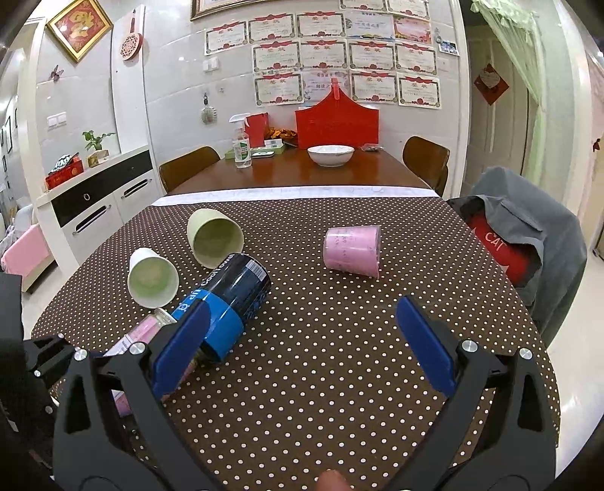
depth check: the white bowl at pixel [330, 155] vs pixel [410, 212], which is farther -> The white bowl at pixel [330, 155].
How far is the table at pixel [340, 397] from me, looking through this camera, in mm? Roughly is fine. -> 164 mm.
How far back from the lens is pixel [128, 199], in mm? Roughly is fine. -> 1171 mm.
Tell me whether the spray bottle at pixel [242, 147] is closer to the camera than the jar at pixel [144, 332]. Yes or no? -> No.
